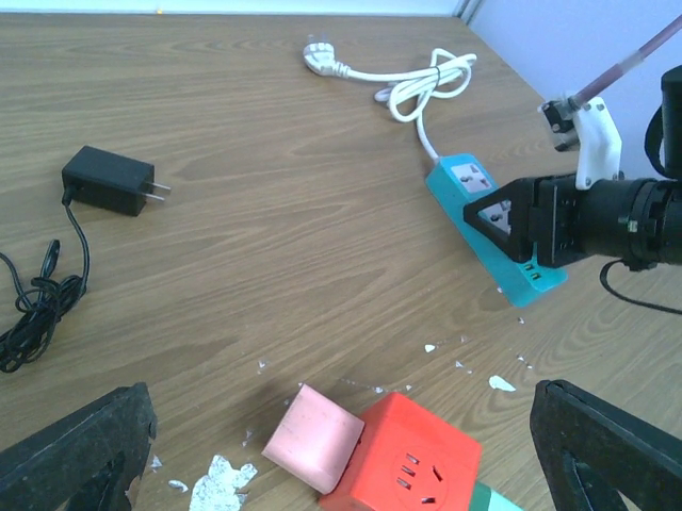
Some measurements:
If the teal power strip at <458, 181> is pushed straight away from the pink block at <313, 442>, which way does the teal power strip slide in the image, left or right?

Right.

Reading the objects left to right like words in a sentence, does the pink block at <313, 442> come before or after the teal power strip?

Before.

